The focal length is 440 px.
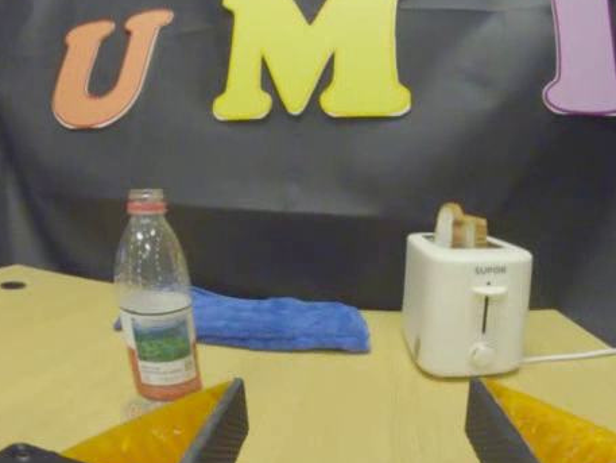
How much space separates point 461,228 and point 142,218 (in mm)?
371

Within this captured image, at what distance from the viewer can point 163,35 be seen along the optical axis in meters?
0.781

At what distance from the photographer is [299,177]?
2.397ft

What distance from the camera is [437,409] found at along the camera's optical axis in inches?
15.04

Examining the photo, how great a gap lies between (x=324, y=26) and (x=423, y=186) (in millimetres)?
362

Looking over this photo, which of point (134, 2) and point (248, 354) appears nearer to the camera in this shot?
point (248, 354)

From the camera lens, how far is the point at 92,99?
811 millimetres

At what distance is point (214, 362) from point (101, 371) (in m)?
0.136

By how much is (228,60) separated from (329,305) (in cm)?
52.8

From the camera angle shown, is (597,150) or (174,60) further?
(174,60)

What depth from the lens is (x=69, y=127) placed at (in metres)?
0.837

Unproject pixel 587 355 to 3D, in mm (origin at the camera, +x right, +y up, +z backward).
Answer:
(348, -180, -460)

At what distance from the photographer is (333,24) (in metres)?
0.692

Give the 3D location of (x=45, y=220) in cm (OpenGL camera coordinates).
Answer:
(-58.3, 2.7, -85.7)

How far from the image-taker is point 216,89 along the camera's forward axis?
765mm

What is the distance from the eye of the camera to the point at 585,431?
0.303ft

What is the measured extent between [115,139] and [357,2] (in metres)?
0.545

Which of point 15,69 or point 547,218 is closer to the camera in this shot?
point 547,218

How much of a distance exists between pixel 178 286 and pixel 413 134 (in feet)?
1.572

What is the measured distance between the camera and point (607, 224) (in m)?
0.576

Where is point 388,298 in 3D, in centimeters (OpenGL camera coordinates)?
(13.2, -12.5, -71.4)
